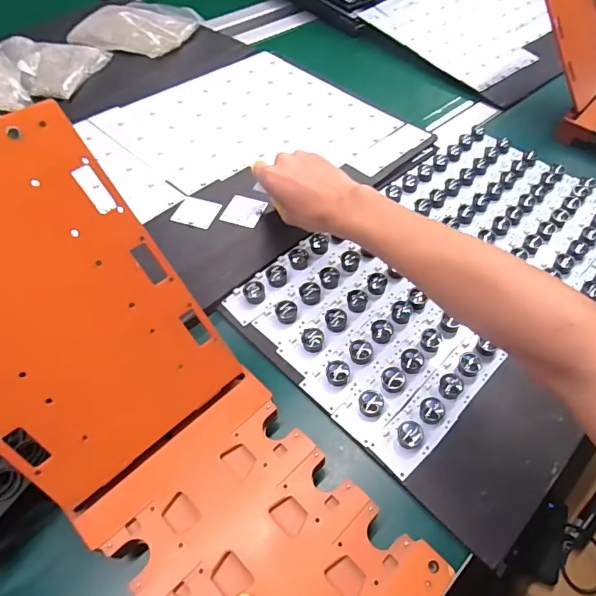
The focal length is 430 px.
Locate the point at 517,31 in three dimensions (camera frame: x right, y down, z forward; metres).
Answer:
(0.428, -0.515, 0.818)

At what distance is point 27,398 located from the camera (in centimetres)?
30.8

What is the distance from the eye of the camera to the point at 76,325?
322 mm

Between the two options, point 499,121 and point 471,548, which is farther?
point 499,121

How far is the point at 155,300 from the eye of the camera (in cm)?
34.7

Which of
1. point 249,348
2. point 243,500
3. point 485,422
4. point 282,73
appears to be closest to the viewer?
point 243,500

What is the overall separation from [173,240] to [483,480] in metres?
0.414

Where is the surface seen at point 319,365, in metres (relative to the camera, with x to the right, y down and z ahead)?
(0.024, 0.068, 0.425)

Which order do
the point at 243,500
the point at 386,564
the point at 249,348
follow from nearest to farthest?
the point at 386,564
the point at 243,500
the point at 249,348

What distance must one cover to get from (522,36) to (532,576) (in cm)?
102.6

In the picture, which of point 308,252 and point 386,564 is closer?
point 386,564

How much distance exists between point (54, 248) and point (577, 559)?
97.3 cm

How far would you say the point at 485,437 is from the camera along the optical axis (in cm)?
36.7

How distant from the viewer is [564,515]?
2.529ft

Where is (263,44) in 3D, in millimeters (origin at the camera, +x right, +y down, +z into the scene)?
(-57, -467, 845)

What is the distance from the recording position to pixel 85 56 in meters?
0.765

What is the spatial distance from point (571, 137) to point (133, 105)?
65.3 cm

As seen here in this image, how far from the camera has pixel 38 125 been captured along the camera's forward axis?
304 mm

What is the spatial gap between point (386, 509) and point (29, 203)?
34.4 cm

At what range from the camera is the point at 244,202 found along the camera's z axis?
21.98 inches

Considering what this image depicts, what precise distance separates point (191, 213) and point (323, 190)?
0.200 metres

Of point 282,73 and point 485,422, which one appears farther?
point 282,73

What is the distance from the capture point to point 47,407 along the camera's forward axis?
1.031 feet
